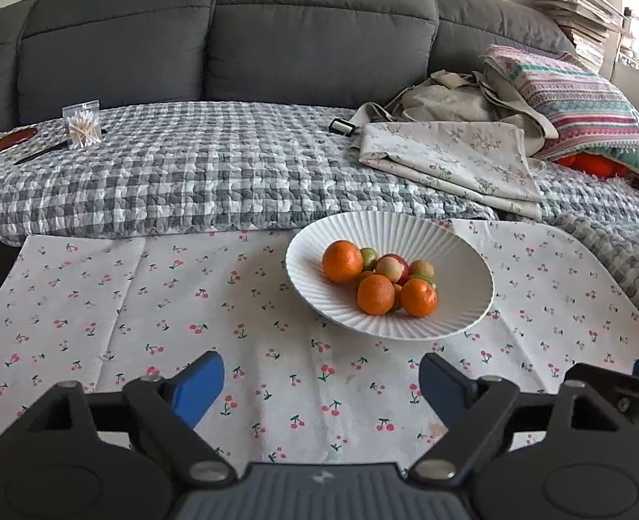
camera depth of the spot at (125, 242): 0.445 m
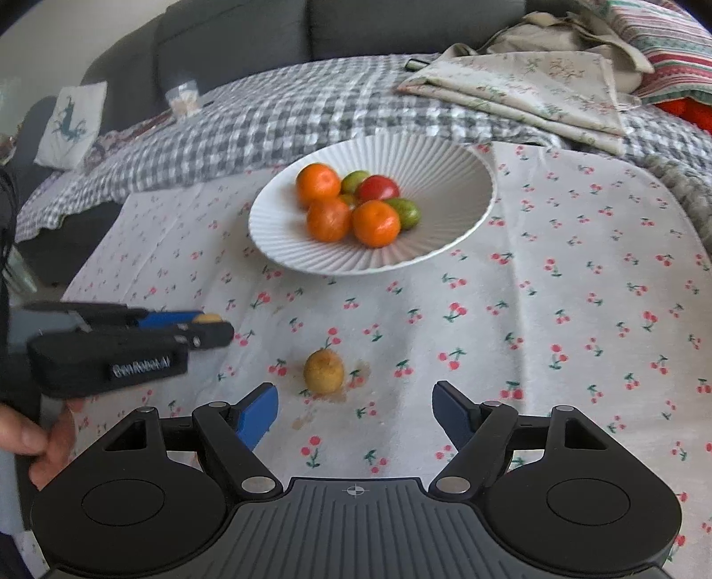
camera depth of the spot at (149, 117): 0.876 m
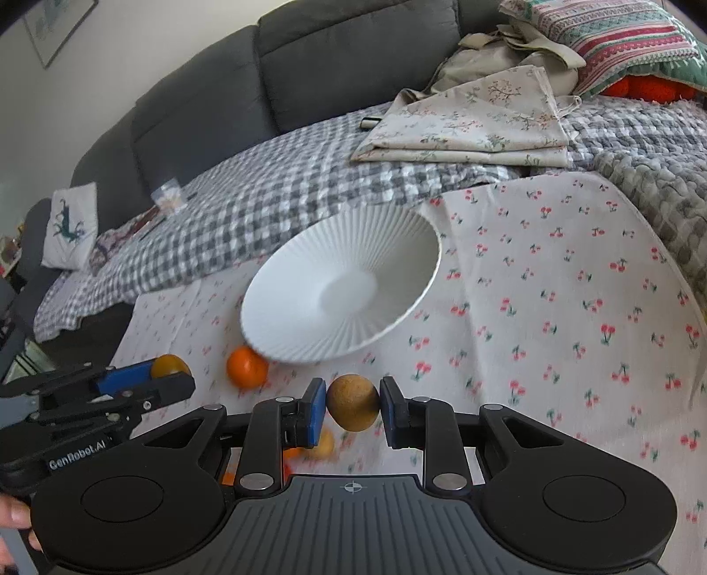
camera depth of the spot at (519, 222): 0.315 m
